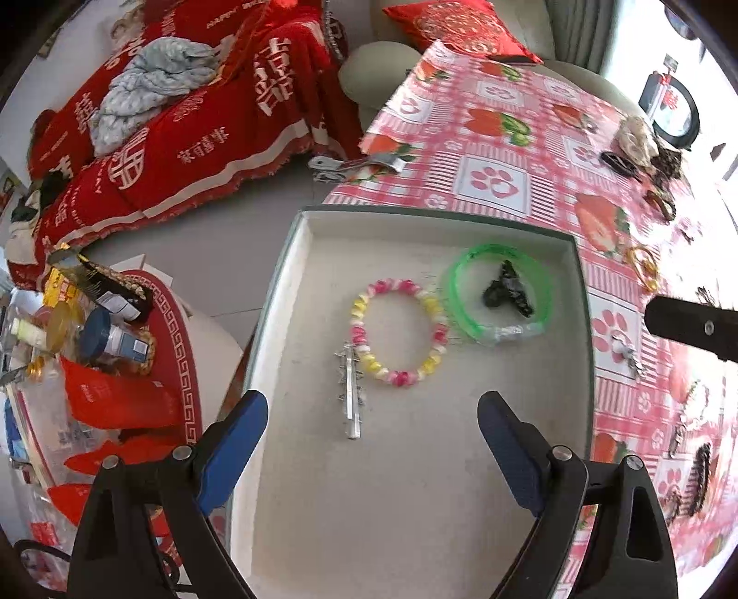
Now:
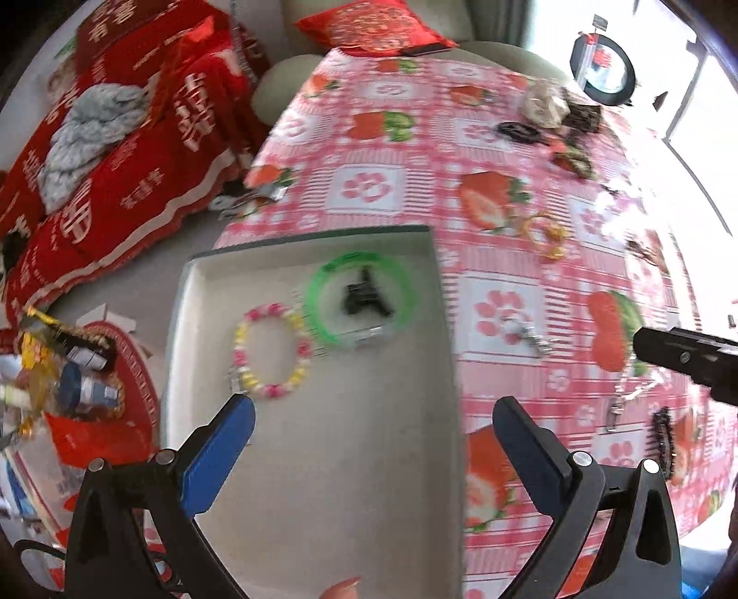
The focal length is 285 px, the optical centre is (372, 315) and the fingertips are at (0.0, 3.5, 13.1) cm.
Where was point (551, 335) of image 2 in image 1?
[643, 360]
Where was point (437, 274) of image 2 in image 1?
[582, 284]
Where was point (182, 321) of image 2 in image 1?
[284, 278]
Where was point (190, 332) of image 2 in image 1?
[290, 293]
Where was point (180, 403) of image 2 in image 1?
[268, 377]
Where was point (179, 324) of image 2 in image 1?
[280, 280]
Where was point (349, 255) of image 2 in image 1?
[491, 246]
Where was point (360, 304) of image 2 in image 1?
[502, 298]
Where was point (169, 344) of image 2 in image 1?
[269, 303]
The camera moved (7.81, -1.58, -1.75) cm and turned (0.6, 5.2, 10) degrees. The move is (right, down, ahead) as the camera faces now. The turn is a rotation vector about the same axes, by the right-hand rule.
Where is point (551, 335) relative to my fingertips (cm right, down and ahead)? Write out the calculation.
Same point in image 1: (643, 360)
Lens distortion: too large to triangulate
Depth ~ 19.6 cm
Right of the camera ~ 14.5 cm
Down from the camera ~ 1.6 cm
From the fingertips = (right, down, depth) - fingertips = (14.5, 1.6, 19.6) - (0.0, 3.5, 13.1) = (14.5, -1.9, 6.5) cm
Would closing now pinch that exact spot? no
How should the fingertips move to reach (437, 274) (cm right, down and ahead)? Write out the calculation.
Same point in image 1: (582, 284)
Lens distortion: too large to triangulate
Depth ~ 19.0 cm
Right of the camera ~ 4.5 cm
Down from the camera ~ -2.8 cm
From the fingertips = (right, down, depth) - fingertips = (4.5, -2.8, 19.0) - (0.0, 3.5, 13.1) = (4.5, -6.3, 5.9) cm
Would closing now pinch that exact spot? no
